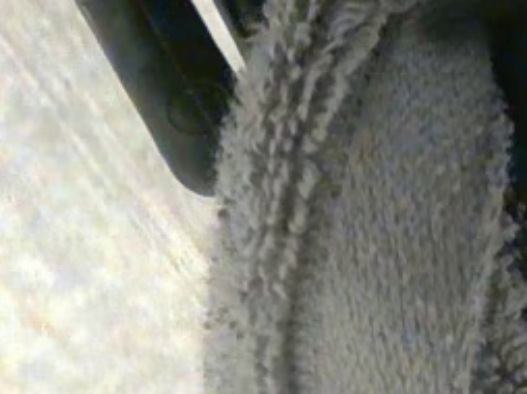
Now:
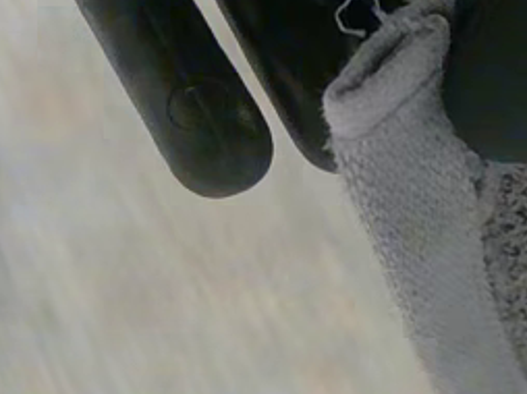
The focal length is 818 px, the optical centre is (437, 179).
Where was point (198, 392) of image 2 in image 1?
out of view
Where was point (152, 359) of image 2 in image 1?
out of view
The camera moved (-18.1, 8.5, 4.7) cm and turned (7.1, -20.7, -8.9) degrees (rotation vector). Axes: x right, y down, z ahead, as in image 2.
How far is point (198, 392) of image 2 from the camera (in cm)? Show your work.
Match in image 1: out of view, so can't triangulate
Estimated depth ≈ 54.5 cm
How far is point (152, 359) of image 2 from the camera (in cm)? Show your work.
Match in image 1: out of view, so can't triangulate
Estimated depth ≈ 54.3 cm
